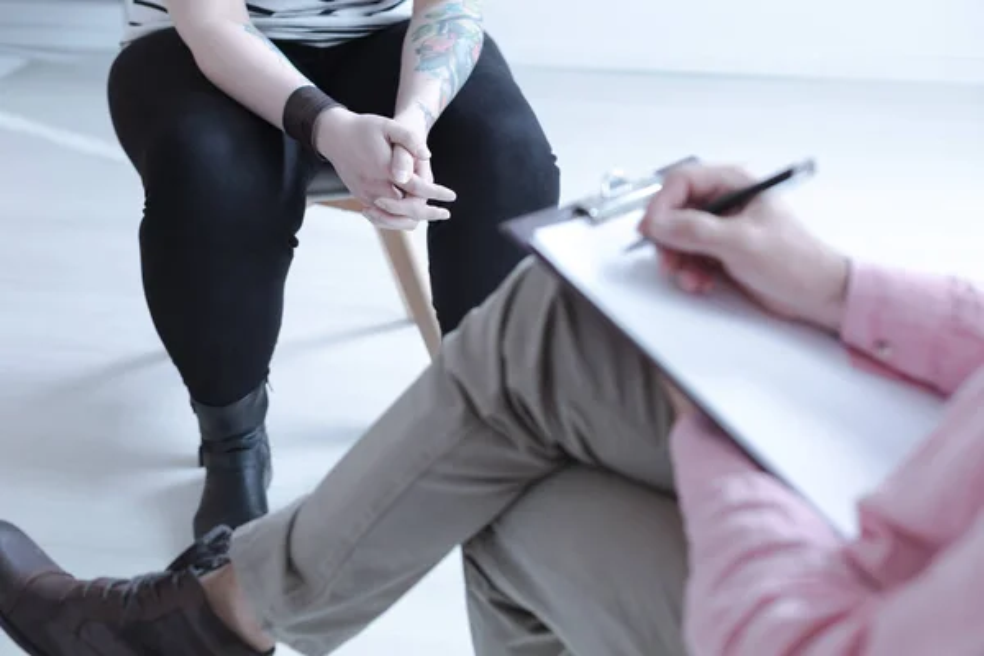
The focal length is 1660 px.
### Do you think the point at (x=76, y=427) or the clipboard is closer to the camera? Answer in a sentence.
The clipboard is closest.

### Do you think the metal clipboard clip at (x=624, y=194) or the point at (x=842, y=486) is closer to the camera? Answer in a sentence.
The point at (x=842, y=486) is closest.

### Do you think the point at (x=317, y=35) or the point at (x=605, y=382) is closer to the camera? Answer in a sentence.
The point at (x=605, y=382) is closest.

### The black pen at (x=748, y=194) closer than 20 in to the lens?
no

### Could you tell me how far apart the black pen at (x=748, y=194) and the metal clipboard clip at (x=624, y=194) really are? Tell me briefly.
approx 4.0 in

### What is the Euclidean distance between the point at (x=76, y=427) and the clipboard at (x=738, y=355)? Tell me briefly.
Best guess: 35.3 in.

